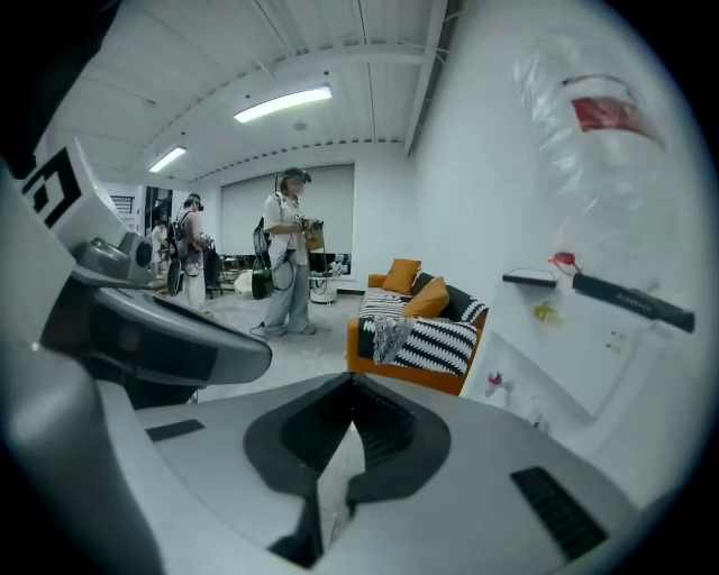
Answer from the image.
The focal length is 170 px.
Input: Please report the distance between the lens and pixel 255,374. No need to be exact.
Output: 0.1 m
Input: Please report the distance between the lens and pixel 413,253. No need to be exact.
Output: 2.5 m
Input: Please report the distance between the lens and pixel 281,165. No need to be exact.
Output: 2.8 m
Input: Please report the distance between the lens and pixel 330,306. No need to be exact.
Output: 2.6 m
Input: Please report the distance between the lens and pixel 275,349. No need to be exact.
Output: 1.4 m
